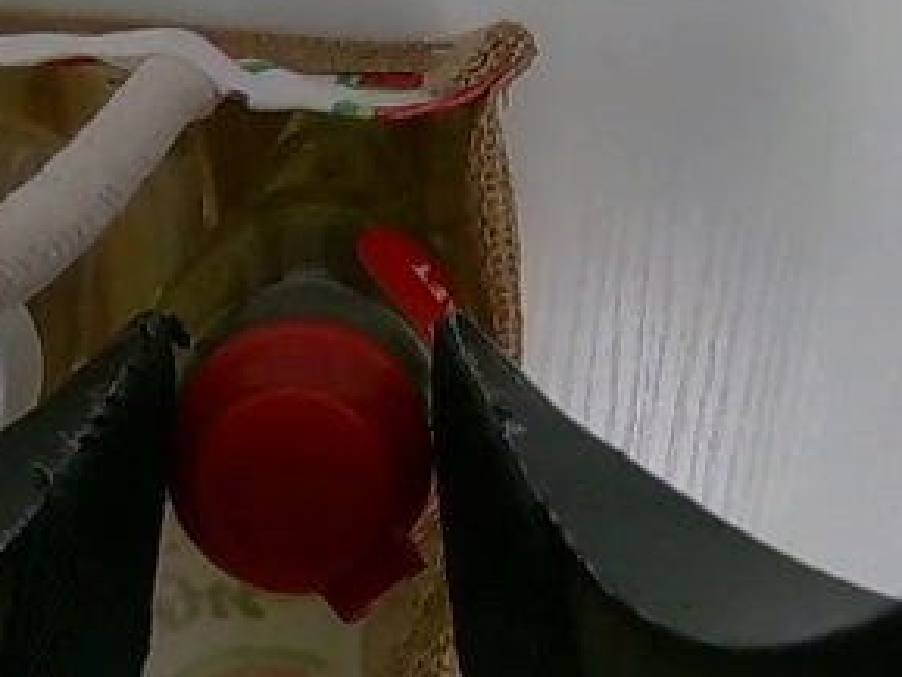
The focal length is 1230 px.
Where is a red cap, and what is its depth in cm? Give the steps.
Pixel: (304, 438)
Edges: (292, 589), (312, 322)
Span in pixels = sqrt((312 - 292)^2 + (589 - 322)^2) = 268 px
Real span: about 2.7 cm
Depth = focal length * real span / span in pixels = 1230 * 2.7 / 268 = 12.4 cm
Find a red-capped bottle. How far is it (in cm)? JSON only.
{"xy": [310, 297], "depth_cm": 14.4}
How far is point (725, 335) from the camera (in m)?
0.33
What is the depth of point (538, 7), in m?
0.33
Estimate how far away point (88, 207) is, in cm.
13.2
